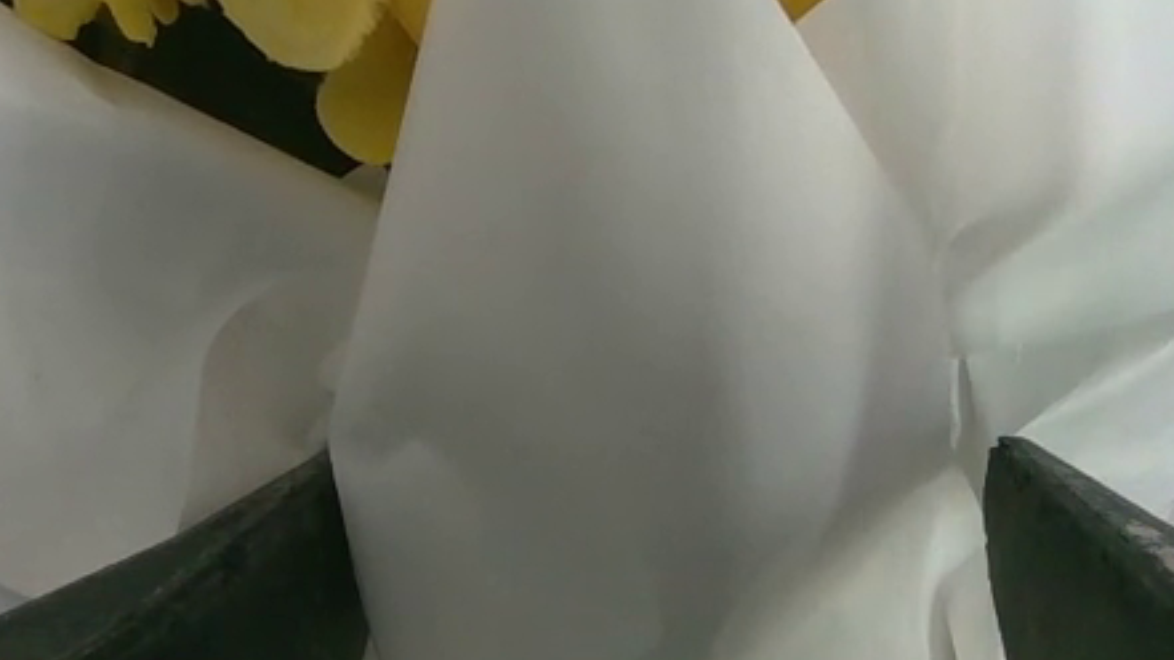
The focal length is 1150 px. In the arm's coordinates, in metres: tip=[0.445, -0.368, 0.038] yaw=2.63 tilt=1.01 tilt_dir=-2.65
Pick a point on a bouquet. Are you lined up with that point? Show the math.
Bouquet: at (581, 91)
Going straight down, the gripper lands at: (674, 463)
Gap right in the image ~ -0.035 m
Gap up in the image ~ 0.042 m
Image right, in the arm's axes = (cos(yaw), sin(yaw)) = (cos(2.63), sin(2.63)) = (-0.872, 0.490)
Image up, in the arm's axes = (-sin(yaw), cos(yaw)) = (-0.490, -0.872)
Move = gap right * image right + gap up * image up = -0.035 * (-0.872, 0.490) + 0.042 * (-0.490, -0.872) = (0.010, -0.054) m
New position = tip + move = (0.445, -0.368) + (0.010, -0.054) = (0.455, -0.422) m
Distance to move = sqrt(0.010**2 + (-0.054)**2) = 0.055 m
Lined up (within 0.02 m)? 0.055 >= 0.02, so no
